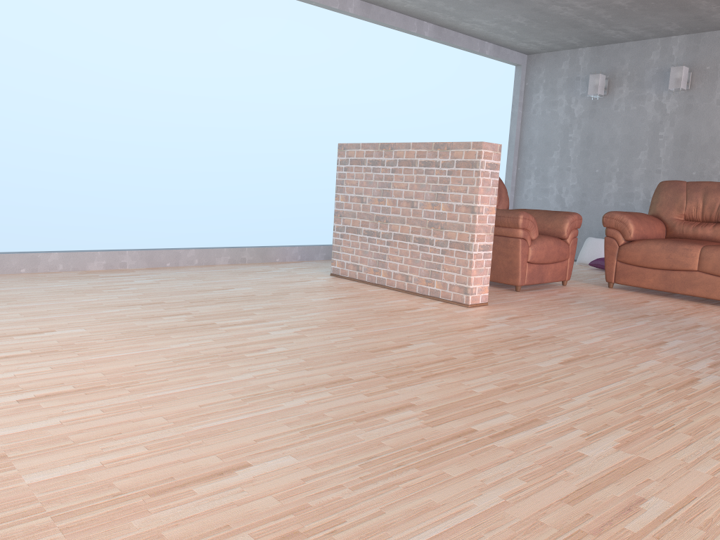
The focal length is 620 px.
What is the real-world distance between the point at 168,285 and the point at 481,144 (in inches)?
88.0

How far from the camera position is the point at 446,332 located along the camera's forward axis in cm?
328

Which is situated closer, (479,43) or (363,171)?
(363,171)

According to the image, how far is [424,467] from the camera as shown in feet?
5.52

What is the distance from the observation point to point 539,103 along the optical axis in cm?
767

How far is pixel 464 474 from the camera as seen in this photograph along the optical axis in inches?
65.0

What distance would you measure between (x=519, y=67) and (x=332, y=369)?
20.8ft

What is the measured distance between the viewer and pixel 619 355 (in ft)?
9.94

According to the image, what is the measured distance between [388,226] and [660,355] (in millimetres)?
2081

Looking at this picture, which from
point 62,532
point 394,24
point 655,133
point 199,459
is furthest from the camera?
point 655,133

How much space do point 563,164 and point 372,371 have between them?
5.75 meters

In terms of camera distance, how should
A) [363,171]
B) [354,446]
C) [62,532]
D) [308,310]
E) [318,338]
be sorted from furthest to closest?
[363,171]
[308,310]
[318,338]
[354,446]
[62,532]

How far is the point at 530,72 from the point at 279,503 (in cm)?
735

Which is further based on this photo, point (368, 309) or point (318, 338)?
point (368, 309)

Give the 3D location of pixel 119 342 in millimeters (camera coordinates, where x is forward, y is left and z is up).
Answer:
(2710, 1047, -316)

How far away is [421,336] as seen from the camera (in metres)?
3.17

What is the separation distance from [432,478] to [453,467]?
0.10 meters

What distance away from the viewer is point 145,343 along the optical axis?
8.93ft

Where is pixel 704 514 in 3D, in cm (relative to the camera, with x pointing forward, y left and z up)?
(152, -84, -60)

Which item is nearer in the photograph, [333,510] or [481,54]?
[333,510]

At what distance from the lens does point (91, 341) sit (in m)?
2.71

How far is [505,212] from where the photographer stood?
15.6 ft

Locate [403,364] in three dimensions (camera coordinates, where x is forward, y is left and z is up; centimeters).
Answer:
(265, -19, -40)
